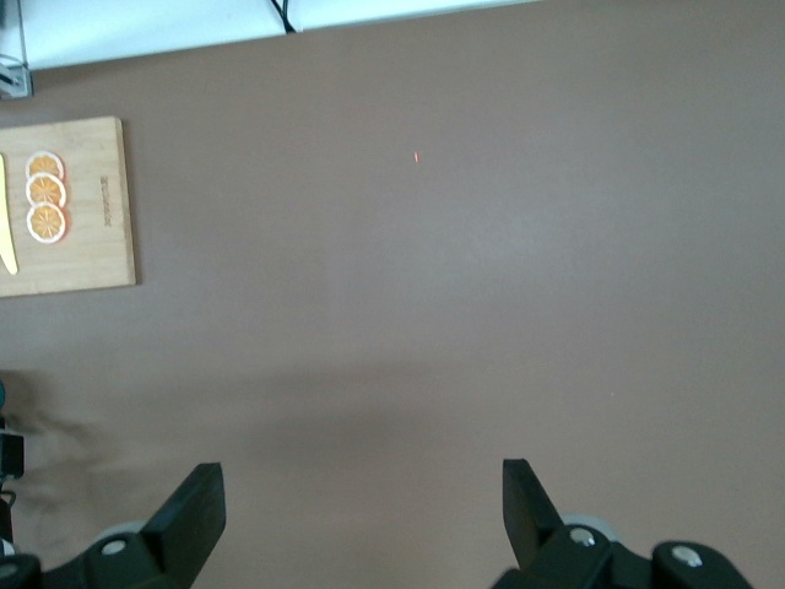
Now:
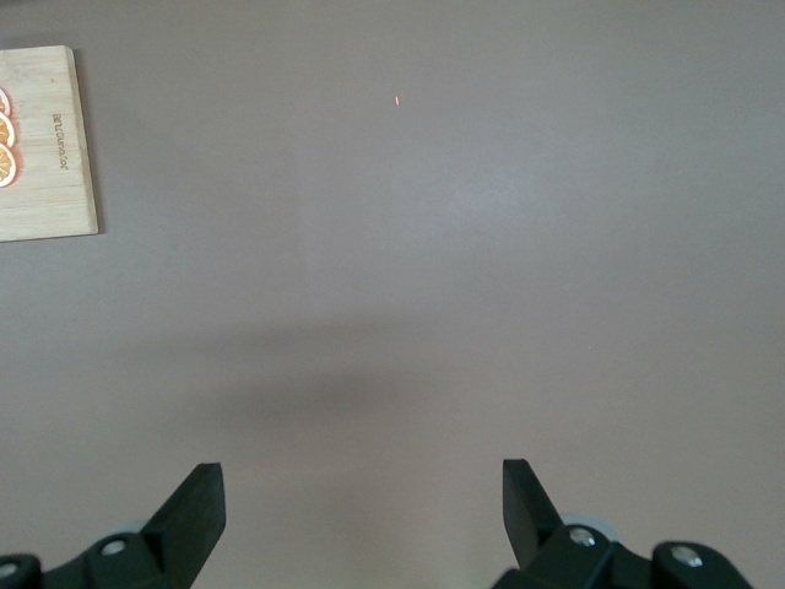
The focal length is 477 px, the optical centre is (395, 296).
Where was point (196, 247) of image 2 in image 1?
[226, 297]
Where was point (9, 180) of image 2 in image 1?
[58, 237]
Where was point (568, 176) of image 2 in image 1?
[584, 224]
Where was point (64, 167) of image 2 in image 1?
[108, 224]
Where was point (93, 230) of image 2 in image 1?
[131, 281]
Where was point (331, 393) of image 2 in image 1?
[354, 439]
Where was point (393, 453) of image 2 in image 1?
[415, 501]
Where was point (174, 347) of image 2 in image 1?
[203, 394]
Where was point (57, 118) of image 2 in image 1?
[104, 180]
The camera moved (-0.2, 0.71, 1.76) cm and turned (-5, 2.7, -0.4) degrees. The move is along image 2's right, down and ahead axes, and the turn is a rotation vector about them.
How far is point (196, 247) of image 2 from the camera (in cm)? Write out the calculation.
In image 1: (226, 297)
Lens distortion: small
Without the rotation = (226, 297) rotated by (5, -2.7, 0.4) degrees = (200, 254)
Disparity in y = 254 - 247 = 7 px, too small to triangulate
Depth ≈ 63.9 cm
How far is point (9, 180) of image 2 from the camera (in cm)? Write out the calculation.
In image 1: (58, 237)
Lens distortion: small
Without the rotation = (58, 237) rotated by (5, -2.7, 0.4) degrees = (18, 189)
Disparity in x = 18 - 9 = 9 px, too small to triangulate
Depth ≈ 61.4 cm
